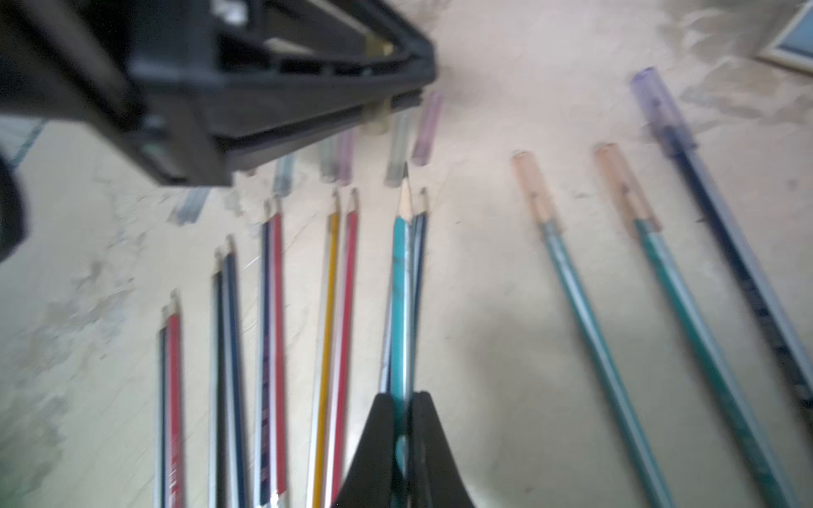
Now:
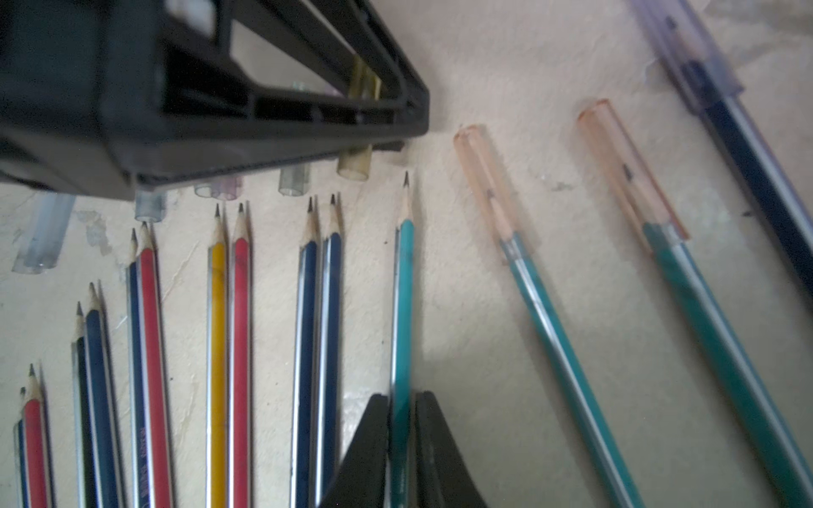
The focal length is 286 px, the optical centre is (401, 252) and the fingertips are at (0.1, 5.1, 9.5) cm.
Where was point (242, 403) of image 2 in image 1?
[345, 323]
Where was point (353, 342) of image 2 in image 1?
[430, 286]
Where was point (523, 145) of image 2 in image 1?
[557, 168]
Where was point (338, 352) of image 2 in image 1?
[418, 292]
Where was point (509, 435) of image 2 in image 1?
[539, 350]
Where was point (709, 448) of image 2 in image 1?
[677, 376]
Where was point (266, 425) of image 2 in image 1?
[361, 339]
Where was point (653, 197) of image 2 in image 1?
[640, 203]
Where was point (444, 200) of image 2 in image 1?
[501, 199]
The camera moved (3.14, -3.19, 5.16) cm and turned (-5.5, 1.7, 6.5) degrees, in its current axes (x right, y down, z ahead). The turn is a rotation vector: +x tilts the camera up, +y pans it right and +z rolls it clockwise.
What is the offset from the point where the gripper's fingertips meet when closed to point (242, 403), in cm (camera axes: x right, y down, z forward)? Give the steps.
Match in image 1: (345, 323)
Lens distortion: small
Corrected for the turn = (345, 323) rotated by (5.5, -1.7, -6.5) degrees = (344, 301)
Parallax in x = 344 - 242 = 102 px
Pixels from centre = 344 - 401 = -57 px
Depth = (focal length * move right - pixels from centre * move ahead) / parallax = (286 * 3.14 - (-57) * 5.16) / 102 = (898.04 - (-294.12)) / 102 = 1192.16 / 102 = 11.7 cm
Right of the camera: about -6.5 cm
Down from the camera: about 5.8 cm
From the fingertips = (right, down, depth) - fingertips = (-6.5, 5.8, 11.7) - (0.1, 5.1, 9.5) = (-6.6, 0.7, 2.2) cm
Between the fingers? no
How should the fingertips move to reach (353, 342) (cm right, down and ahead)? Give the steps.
Match in image 1: (430, 286)
Lens distortion: small
Corrected for the turn = (430, 286) rotated by (5.5, -1.7, -6.5) degrees = (423, 255)
Parallax in y = 255 - 342 = -87 px
Pixels from centre = 255 - 252 = 3 px
Depth = (focal length * move down - pixels from centre * move ahead) / parallax = (286 * (-3.19) - 3 * 5.16) / (-87) = (-912.34 - 15.48) / (-87) = -927.82 / (-87) = 10.7 cm
Right of the camera: about -1.8 cm
Down from the camera: about 3.1 cm
From the fingertips = (right, down, depth) - fingertips = (-1.8, 3.1, 10.7) - (0.1, 5.1, 9.5) = (-1.9, -2.0, 1.2) cm
Between the fingers? no
